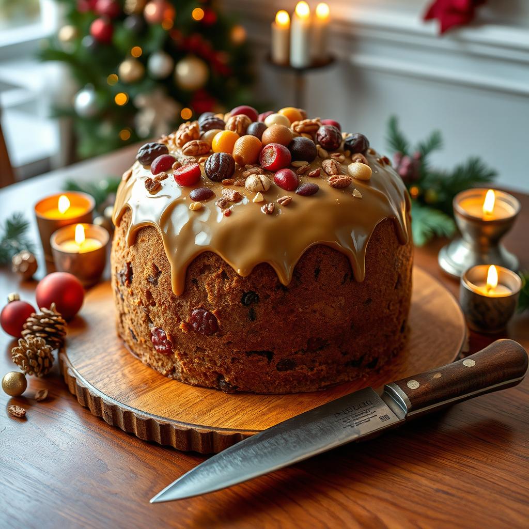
the amber glass votive at 61,215 camera range (inches): 47
the silver candle holder at 480,232 camera range (inches): 44
the white pillar candle at 281,38 range from camera (inches): 69
the spot at pixel 128,127 behind the spot at pixel 397,359 (depth) (inches): 34
estimated depth of the red christmas ornament at 61,293 (inches): 41
